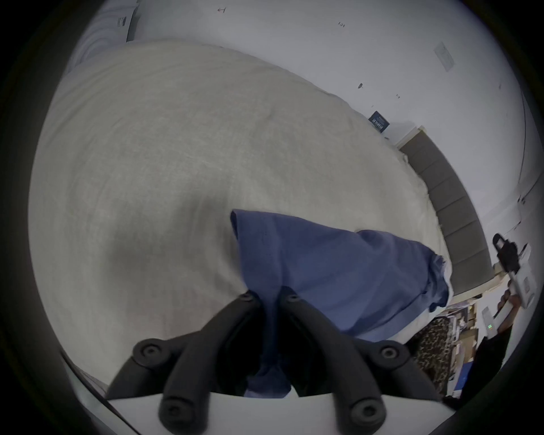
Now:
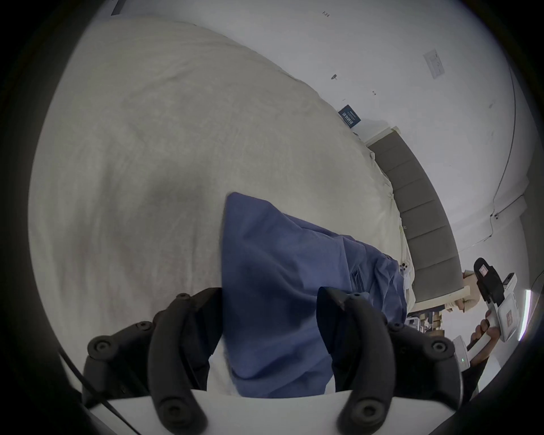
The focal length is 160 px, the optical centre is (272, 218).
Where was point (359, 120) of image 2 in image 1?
[387, 124]
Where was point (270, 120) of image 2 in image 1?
[343, 152]
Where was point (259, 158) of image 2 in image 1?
[352, 190]
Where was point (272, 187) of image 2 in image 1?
[364, 212]
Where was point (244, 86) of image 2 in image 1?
[314, 120]
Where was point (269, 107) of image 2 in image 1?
[337, 138]
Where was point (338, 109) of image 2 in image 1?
[368, 116]
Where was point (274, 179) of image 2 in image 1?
[363, 205]
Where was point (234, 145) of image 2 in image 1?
[338, 183]
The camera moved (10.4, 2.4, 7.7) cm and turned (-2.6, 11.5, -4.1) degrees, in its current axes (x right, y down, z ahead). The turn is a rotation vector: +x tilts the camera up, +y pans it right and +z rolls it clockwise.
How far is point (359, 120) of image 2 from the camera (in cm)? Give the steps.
Match in image 1: (387, 124)
Lens distortion: too large to triangulate
Depth by eye ≈ 94.5 cm
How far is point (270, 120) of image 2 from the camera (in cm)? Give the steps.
Match in image 1: (343, 152)
Lens distortion: too large to triangulate
Depth by eye ≈ 24.6 cm
